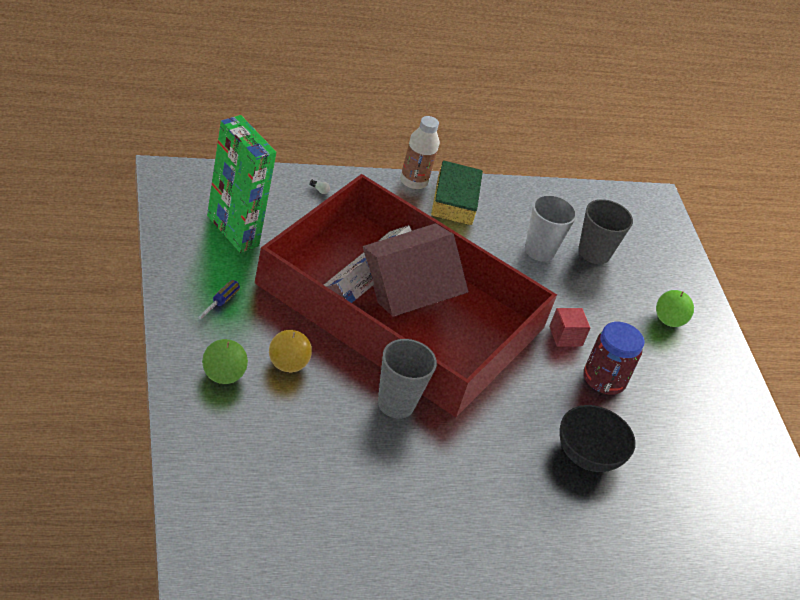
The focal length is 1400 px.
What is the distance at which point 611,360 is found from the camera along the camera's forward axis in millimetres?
2078

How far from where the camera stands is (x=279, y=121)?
346.8cm

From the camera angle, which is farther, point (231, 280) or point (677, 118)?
point (677, 118)

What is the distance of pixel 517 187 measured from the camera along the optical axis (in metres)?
2.453

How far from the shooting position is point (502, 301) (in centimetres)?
222.4

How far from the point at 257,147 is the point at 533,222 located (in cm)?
48.5

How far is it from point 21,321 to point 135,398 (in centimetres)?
29.9

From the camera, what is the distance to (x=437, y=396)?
6.677 feet

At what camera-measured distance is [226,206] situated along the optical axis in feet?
7.134

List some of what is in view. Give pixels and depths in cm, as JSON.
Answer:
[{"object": "jar", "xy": [614, 358], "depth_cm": 207.6}]

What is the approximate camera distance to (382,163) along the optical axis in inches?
135.14

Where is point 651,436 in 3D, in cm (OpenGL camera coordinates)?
(37.5, -20.4, -208.8)

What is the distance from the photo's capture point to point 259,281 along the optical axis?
2.139 meters

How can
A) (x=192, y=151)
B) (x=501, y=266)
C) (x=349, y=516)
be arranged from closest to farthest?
(x=349, y=516)
(x=501, y=266)
(x=192, y=151)

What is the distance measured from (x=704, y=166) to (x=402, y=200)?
1677mm

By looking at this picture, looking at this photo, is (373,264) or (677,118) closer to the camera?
(373,264)

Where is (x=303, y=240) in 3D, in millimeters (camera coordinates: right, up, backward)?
(-152, 94, -2203)

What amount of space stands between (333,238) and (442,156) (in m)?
1.293
